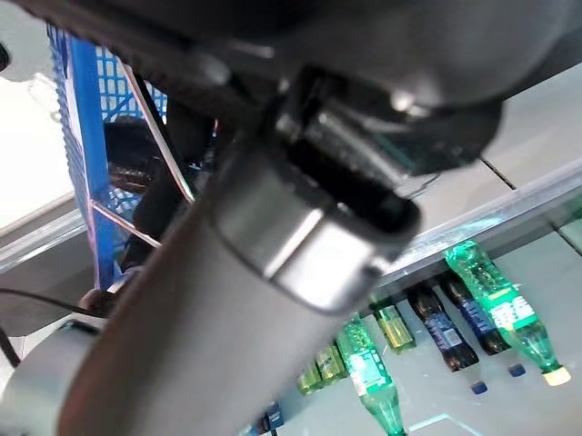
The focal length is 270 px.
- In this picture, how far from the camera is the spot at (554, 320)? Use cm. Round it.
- 57 cm or so.
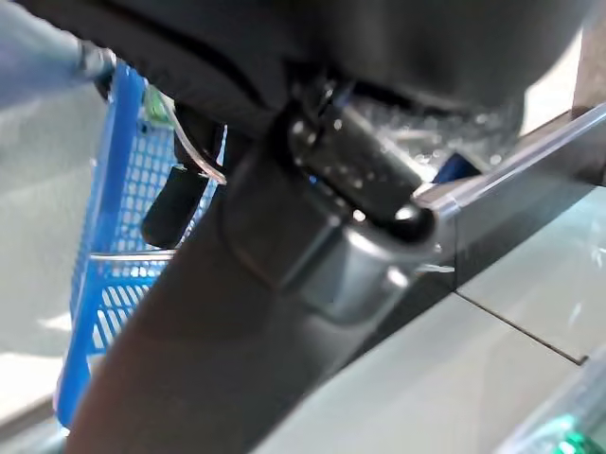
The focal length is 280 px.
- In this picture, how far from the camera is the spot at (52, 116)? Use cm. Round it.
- 39 cm or so.
